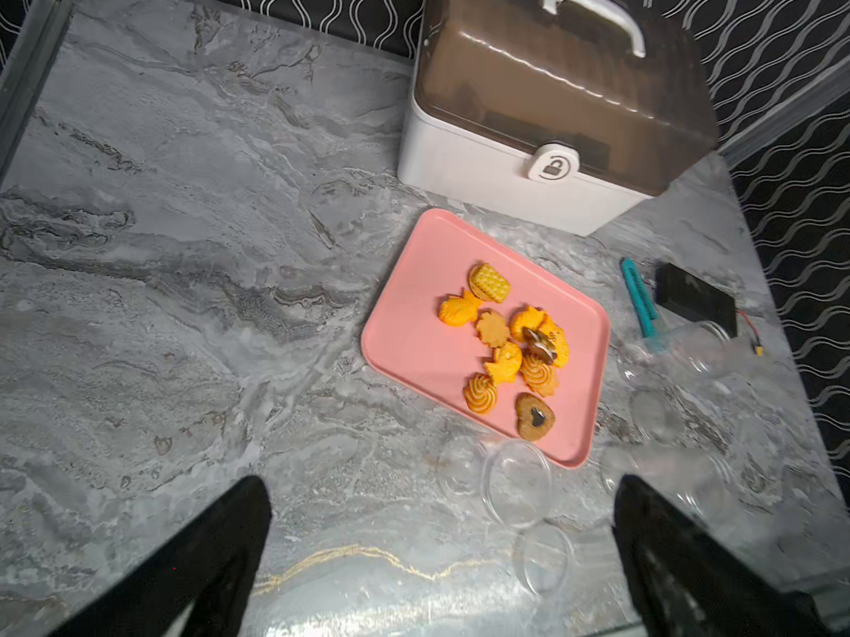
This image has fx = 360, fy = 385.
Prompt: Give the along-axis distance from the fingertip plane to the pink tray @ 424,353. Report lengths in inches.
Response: 11.2

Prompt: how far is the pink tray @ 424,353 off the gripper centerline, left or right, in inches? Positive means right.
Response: -0.9

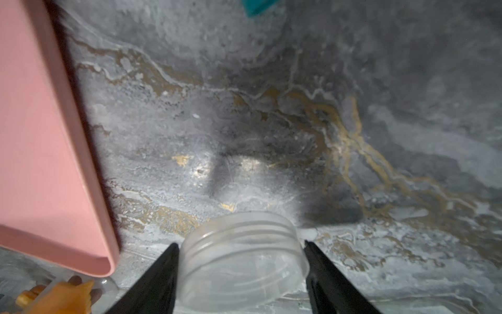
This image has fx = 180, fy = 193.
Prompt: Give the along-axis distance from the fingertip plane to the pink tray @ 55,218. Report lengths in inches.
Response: 1.9

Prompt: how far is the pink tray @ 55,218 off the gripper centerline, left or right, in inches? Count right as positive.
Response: -6.4

